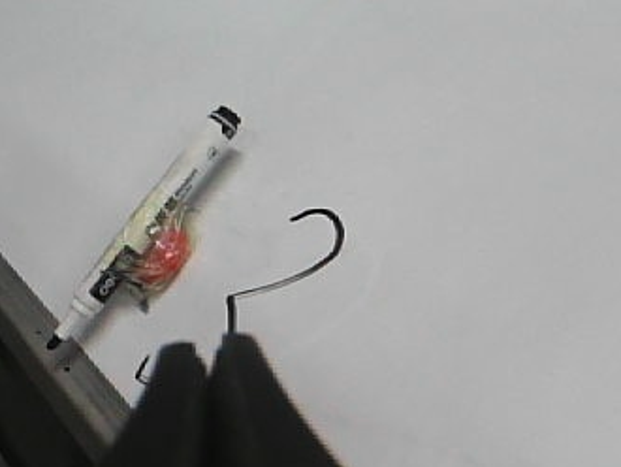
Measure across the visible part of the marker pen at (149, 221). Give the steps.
Physical span ≈ 13.7 cm
Opposite edges: (49, 348), (234, 114)
Span in the image = √((234 - 49)² + (348 - 114)²) = 298 px
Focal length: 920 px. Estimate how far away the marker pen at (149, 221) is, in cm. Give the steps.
Distance from the camera = focal length · physical span / span in the image = 920 · 13.7 / 298 = 42.3 cm
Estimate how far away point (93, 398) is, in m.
0.408
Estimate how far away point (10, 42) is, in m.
0.636
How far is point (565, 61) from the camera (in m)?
0.373
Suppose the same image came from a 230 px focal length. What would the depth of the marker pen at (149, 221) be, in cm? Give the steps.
Distance from the camera = focal length · physical span / span in the image = 230 · 13.7 / 298 = 10.6 cm
